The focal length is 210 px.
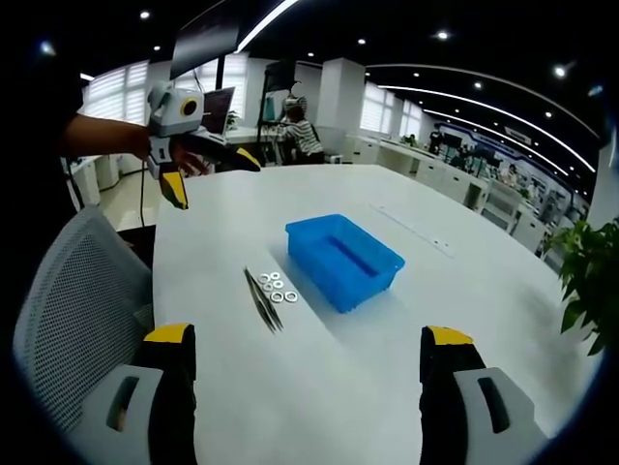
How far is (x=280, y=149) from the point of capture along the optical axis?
2367 mm

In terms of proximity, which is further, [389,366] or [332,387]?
[389,366]

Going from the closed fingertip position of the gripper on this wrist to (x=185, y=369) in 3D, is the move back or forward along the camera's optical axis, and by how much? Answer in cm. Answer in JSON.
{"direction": "back", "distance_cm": 6.3}

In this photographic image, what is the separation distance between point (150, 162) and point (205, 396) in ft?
0.966

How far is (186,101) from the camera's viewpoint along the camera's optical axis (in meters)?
0.188

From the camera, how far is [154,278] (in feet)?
0.832

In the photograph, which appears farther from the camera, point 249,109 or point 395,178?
point 249,109

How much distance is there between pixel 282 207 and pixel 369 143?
3.053m

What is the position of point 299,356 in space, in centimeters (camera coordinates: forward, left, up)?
(20.1, 1.3, -13.4)

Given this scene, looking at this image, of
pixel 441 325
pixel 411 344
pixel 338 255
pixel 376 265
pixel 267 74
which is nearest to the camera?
pixel 411 344

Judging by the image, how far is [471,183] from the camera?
183.6cm

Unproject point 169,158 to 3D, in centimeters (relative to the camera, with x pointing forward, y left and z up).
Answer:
(21.3, 19.1, 10.5)

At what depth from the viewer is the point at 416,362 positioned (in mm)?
195

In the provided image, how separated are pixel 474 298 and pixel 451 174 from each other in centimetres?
237.8

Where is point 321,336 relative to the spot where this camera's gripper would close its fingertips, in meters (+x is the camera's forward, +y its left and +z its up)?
(0.102, -0.009, -0.060)

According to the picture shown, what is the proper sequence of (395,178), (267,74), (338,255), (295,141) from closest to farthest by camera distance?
(338,255) < (395,178) < (267,74) < (295,141)

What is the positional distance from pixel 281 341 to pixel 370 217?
0.405 metres

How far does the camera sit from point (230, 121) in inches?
102.42

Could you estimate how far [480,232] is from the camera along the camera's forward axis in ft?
1.881

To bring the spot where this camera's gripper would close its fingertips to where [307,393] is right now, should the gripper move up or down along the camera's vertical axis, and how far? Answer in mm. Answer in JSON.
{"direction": "down", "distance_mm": 98}

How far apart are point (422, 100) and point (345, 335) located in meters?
6.595

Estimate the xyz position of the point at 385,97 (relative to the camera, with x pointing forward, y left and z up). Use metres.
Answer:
(4.484, -2.078, 3.892)

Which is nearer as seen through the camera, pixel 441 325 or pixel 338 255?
pixel 441 325

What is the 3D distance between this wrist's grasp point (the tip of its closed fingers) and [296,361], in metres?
0.105

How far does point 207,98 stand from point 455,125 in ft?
21.178

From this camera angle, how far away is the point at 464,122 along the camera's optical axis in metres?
3.978

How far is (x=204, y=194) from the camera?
0.540m
